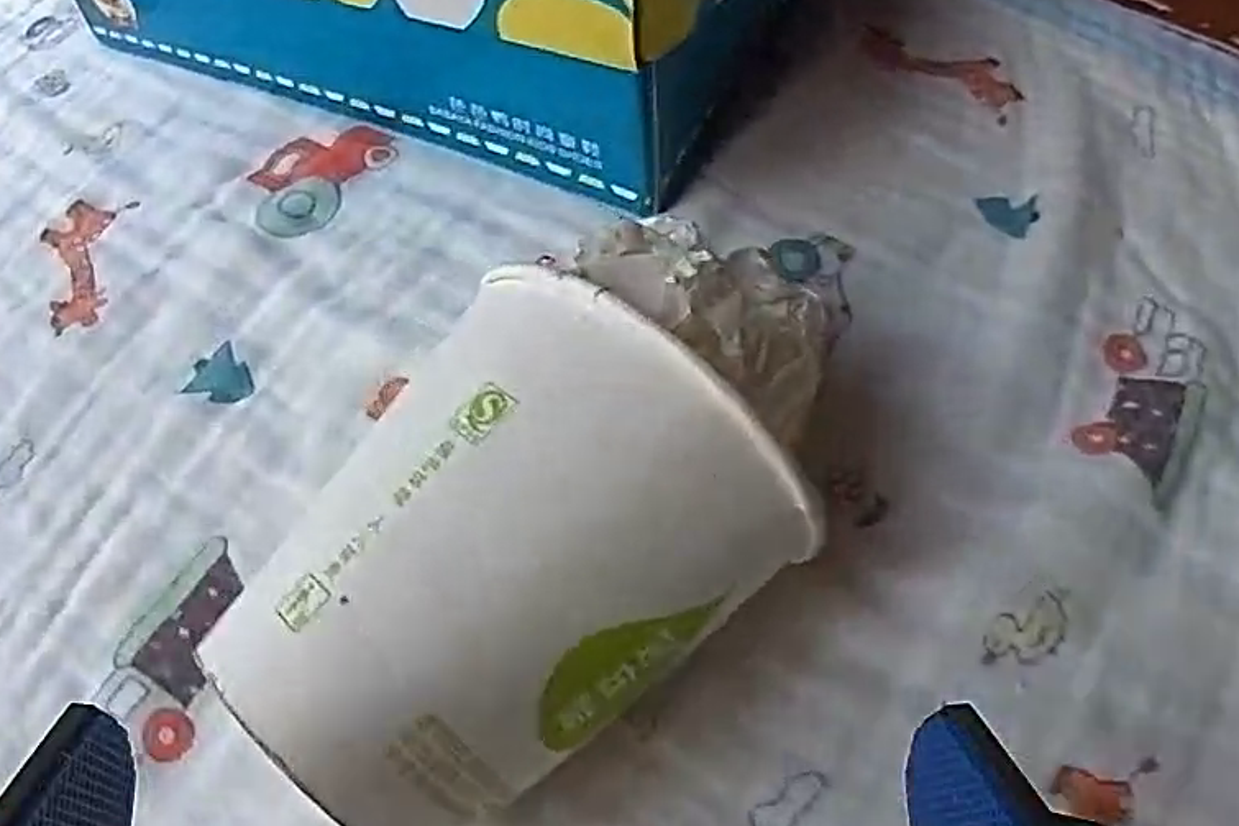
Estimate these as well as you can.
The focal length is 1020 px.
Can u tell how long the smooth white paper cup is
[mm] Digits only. 83
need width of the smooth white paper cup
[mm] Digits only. 57
